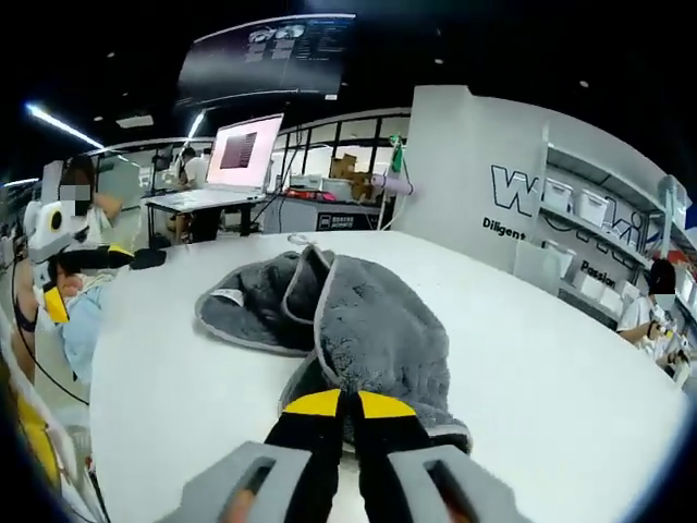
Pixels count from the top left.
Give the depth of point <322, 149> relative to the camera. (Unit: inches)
The depth is 167.6in.
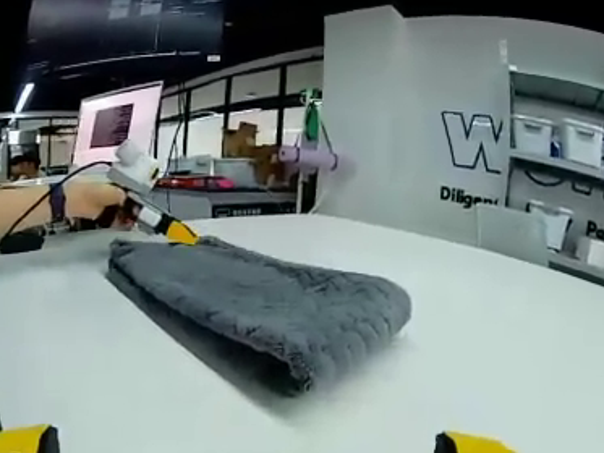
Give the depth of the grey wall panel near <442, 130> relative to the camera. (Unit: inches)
The depth is 96.9in.
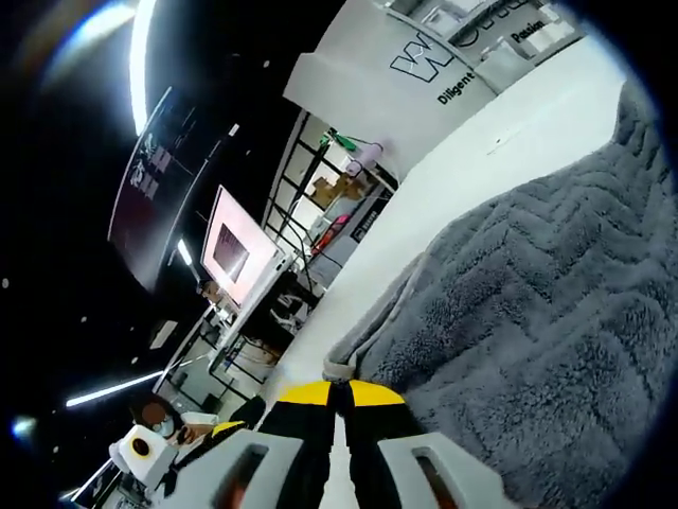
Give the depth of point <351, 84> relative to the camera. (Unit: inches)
The depth is 72.3in.
